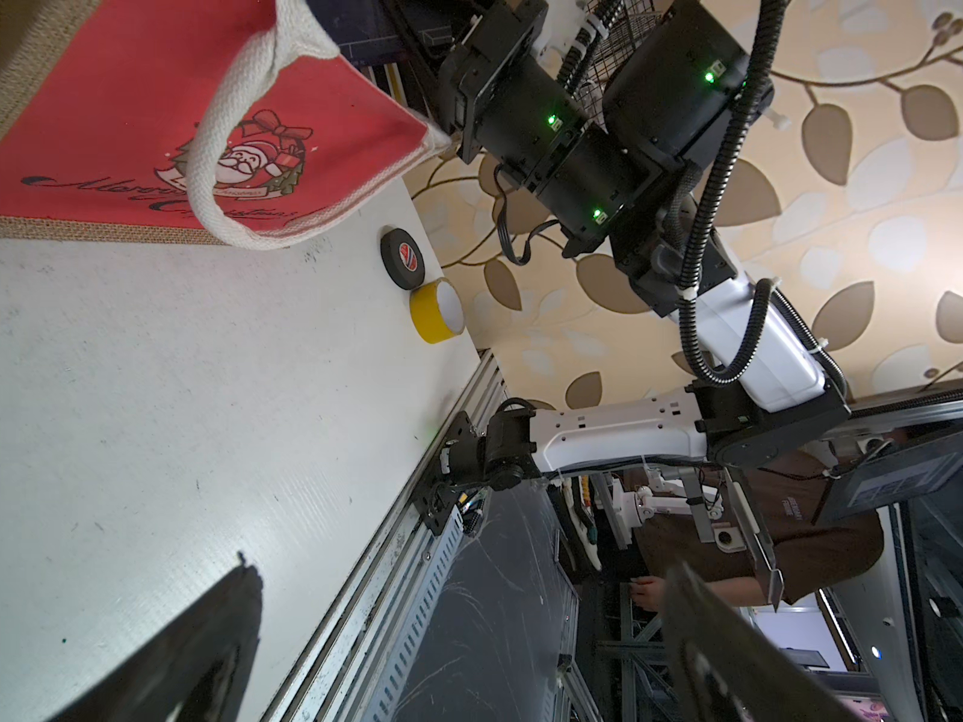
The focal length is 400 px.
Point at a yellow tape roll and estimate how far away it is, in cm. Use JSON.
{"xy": [437, 309], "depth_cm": 60.3}
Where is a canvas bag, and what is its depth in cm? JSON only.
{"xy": [52, 103], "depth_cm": 18.5}
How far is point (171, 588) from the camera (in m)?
0.276
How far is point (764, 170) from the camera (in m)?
0.590
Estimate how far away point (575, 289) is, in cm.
75.9
